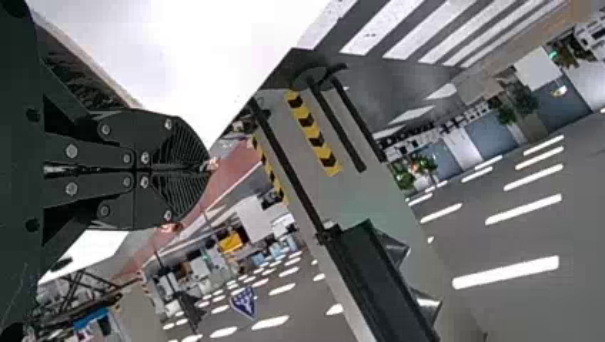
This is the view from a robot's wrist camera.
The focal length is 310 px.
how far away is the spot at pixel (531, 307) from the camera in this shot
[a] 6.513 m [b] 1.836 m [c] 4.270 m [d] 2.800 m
d

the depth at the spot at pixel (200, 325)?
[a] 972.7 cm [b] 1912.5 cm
a

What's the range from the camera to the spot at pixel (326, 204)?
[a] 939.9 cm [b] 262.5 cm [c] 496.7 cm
b

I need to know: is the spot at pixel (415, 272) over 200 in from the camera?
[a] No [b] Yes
a

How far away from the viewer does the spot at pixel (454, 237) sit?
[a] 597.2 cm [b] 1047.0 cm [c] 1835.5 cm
a

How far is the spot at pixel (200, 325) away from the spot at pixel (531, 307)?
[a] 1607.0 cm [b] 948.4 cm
b

